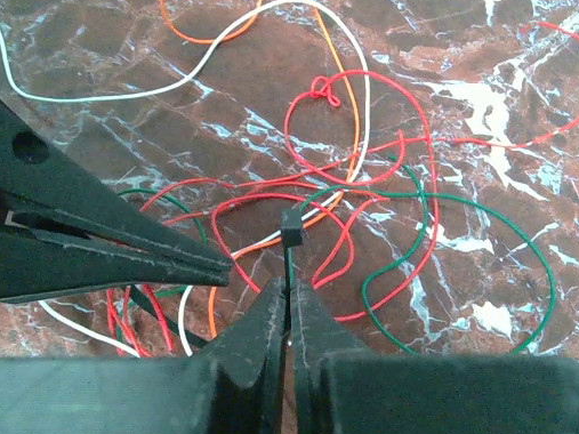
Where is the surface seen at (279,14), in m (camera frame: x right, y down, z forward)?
(-0.006, -0.127, 0.286)

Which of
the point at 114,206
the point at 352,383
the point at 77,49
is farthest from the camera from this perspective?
the point at 77,49

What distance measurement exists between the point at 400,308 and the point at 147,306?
0.391ft

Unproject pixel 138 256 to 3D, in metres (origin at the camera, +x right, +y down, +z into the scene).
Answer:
(-0.042, 0.011, 0.126)

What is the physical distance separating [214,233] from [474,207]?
0.139 meters

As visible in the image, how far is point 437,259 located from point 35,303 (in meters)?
0.194

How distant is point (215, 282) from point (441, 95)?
193 millimetres

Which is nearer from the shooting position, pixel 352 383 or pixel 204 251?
pixel 352 383

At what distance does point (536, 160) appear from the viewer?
0.257 meters

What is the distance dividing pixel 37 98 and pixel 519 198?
0.886 ft

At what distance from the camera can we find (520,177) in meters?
0.251

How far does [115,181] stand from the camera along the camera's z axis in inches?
9.06

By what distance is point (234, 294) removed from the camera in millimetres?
212

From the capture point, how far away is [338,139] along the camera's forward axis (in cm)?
25.1

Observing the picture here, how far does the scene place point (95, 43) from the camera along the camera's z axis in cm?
26.4

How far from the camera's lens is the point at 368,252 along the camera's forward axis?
22.6 centimetres

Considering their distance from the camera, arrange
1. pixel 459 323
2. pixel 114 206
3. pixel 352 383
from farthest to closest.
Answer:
pixel 459 323 > pixel 114 206 > pixel 352 383

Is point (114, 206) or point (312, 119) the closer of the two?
point (114, 206)

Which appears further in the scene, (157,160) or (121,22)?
(121,22)

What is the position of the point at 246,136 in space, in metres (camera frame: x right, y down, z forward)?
(-0.024, -0.044, 0.247)

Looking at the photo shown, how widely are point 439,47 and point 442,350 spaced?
188mm

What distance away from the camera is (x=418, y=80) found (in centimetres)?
27.4

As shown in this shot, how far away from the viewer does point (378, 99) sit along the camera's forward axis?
10.44 inches
